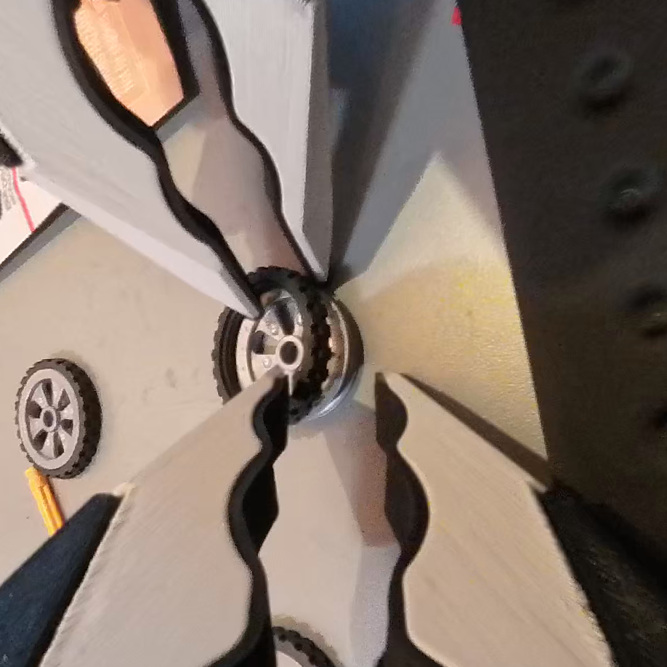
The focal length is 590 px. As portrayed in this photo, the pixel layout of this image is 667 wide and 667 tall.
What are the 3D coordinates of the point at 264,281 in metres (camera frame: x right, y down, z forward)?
(-0.019, -0.012, 0.164)

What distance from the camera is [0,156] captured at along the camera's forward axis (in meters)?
0.123

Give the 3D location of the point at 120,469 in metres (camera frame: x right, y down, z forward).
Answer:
(-0.078, 0.051, 0.208)

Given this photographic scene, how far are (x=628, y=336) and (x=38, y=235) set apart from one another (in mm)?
219

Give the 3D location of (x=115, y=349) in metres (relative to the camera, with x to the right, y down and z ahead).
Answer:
(-0.079, 0.008, 0.214)

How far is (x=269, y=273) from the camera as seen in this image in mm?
163

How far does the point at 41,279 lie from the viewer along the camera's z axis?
24.0cm

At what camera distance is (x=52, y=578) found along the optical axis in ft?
0.245

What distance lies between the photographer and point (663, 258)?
10.8 cm

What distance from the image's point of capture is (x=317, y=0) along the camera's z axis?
0.123 meters

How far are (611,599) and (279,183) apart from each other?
0.352 feet

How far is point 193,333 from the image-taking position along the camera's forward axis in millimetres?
194

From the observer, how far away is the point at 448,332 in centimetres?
14.8

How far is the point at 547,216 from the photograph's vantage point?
122 millimetres
